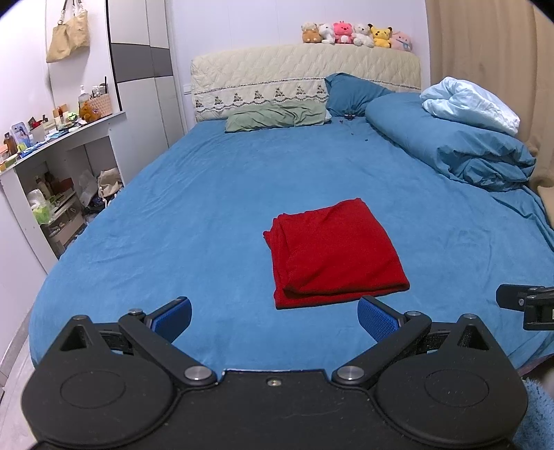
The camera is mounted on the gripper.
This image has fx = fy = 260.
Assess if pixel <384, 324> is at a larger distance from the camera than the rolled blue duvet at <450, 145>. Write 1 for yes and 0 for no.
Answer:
0
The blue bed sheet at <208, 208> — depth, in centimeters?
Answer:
about 65.2cm
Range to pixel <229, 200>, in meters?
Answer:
about 0.671m
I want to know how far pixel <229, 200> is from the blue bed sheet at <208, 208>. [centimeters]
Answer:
about 5.9cm
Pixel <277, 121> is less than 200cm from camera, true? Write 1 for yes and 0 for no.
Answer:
1
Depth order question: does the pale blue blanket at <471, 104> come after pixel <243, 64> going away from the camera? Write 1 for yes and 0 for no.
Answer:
0
